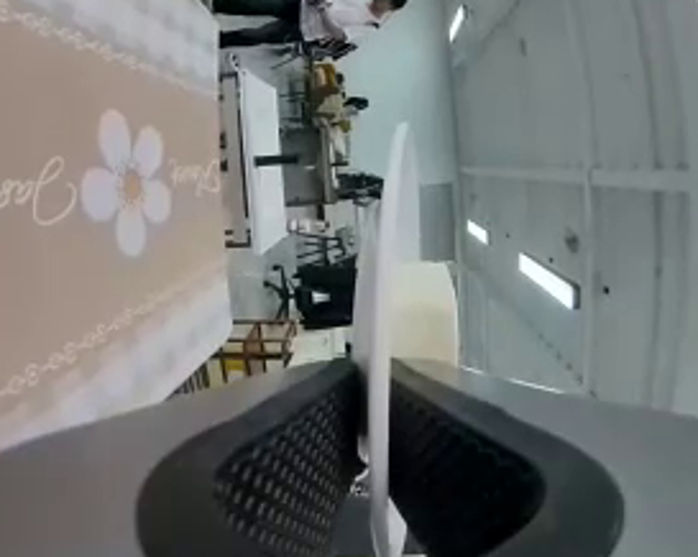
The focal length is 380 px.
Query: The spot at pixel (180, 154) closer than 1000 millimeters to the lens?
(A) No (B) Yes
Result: (B)
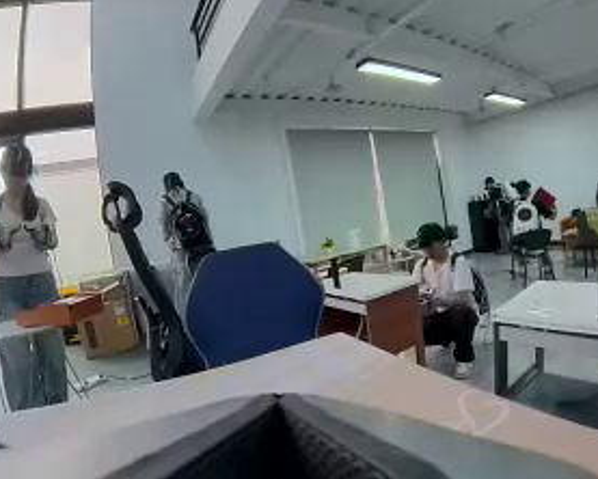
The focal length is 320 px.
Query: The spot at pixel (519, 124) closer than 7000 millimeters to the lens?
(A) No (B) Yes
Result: (B)
